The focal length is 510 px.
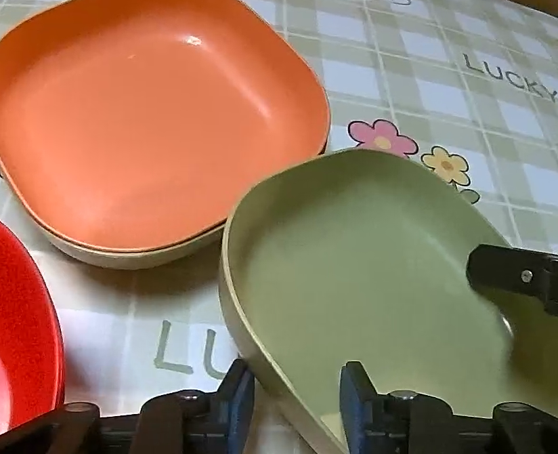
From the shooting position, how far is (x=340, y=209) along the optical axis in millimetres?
205

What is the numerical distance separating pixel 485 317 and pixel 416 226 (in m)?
0.051

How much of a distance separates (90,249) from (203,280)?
2.19 inches

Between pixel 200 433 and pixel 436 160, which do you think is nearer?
pixel 200 433

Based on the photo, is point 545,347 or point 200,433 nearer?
point 200,433

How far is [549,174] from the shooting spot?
0.310m

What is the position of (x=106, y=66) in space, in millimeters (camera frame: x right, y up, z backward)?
(-90, 85, -247)

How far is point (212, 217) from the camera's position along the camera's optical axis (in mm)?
219

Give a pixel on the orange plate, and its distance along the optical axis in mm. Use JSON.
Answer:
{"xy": [148, 113], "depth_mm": 239}

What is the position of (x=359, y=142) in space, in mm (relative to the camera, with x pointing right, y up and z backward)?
(45, 48, -282)

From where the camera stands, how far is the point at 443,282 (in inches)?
8.22

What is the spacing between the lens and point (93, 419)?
0.089 m

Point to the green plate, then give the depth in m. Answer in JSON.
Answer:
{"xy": [372, 282], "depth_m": 0.196}

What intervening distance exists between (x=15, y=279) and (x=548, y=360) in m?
0.204

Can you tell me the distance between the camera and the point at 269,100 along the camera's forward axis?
0.253m

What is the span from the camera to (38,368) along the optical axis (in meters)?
0.138

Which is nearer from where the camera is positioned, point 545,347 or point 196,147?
point 545,347

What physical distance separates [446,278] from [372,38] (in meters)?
0.214

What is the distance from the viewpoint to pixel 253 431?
17.8 cm
